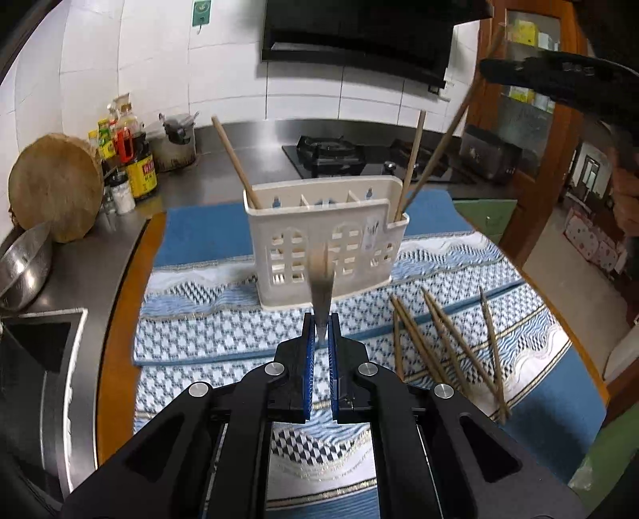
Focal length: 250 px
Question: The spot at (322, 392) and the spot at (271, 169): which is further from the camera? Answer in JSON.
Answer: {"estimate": "spot at (271, 169)"}

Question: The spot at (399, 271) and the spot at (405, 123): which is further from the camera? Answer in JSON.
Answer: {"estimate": "spot at (405, 123)"}

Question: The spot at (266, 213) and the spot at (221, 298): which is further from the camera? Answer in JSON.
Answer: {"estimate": "spot at (221, 298)"}

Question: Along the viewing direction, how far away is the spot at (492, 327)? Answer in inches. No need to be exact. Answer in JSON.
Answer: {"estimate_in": 11}

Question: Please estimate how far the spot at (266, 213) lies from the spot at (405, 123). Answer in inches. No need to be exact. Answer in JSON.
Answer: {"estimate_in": 48}

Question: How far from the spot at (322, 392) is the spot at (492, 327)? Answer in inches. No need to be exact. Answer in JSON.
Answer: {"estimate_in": 10}

